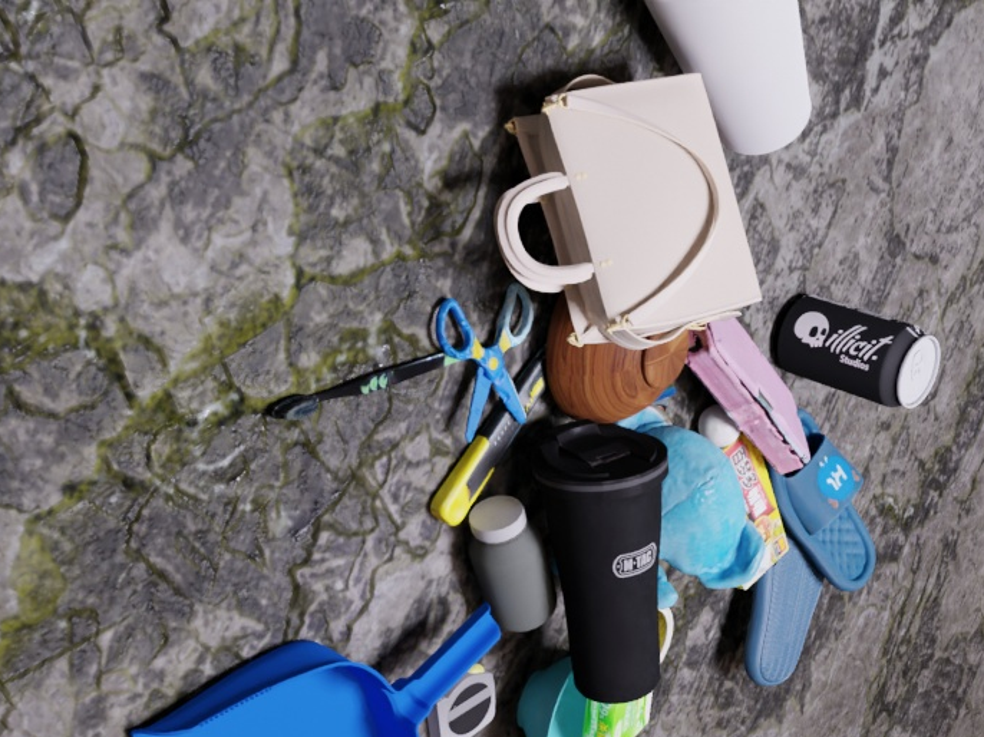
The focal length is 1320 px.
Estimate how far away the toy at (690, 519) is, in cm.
114.4
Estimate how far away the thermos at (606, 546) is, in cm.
105.4
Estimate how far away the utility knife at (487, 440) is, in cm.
102.3
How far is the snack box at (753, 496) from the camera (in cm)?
129.4
